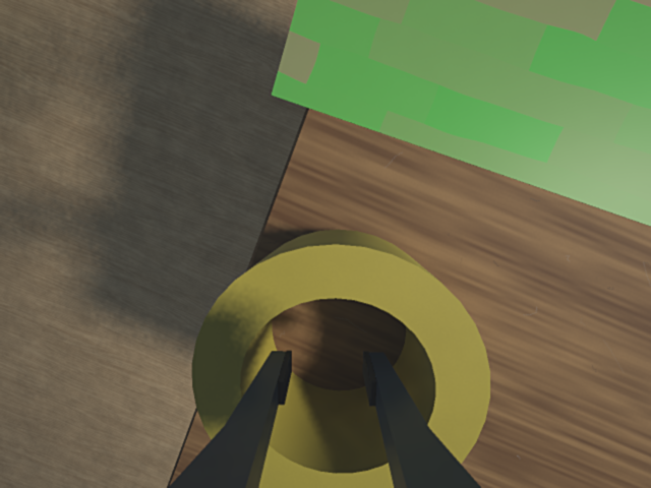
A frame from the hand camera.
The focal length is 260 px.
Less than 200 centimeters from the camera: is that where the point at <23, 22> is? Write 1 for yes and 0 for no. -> 1
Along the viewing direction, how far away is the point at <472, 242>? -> The point at <472, 242> sits about 13.7 centimeters away.
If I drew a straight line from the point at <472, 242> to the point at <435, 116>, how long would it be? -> About 6.6 centimeters, straight-line.
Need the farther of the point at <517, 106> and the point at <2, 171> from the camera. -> That would be the point at <2, 171>.
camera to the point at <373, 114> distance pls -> 13.0 centimeters.
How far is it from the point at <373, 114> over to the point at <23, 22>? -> It comes to 127.7 centimeters.
